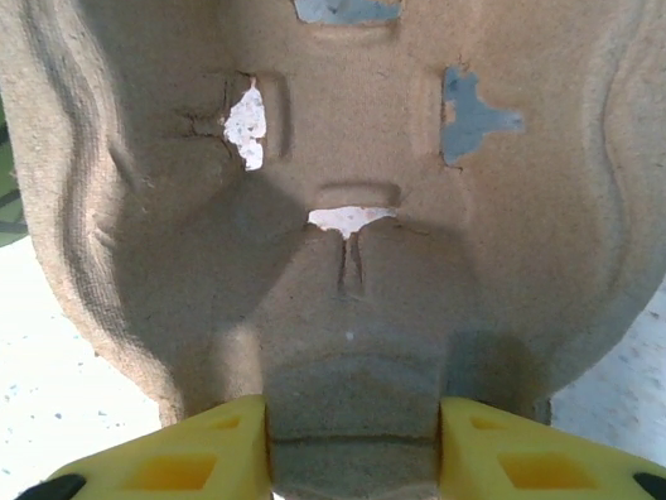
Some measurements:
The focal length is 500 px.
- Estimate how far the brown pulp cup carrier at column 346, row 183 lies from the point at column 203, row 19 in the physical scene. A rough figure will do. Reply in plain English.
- Measured point to point, the point at column 203, row 19 and the brown pulp cup carrier at column 346, row 183 are 0.04 m apart.
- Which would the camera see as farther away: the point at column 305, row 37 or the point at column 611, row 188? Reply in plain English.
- Of the point at column 305, row 37 and the point at column 611, row 188, the one with the larger depth is the point at column 305, row 37.
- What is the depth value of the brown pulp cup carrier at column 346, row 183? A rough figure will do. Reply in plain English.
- The brown pulp cup carrier at column 346, row 183 has a depth from the camera of 0.11 m.
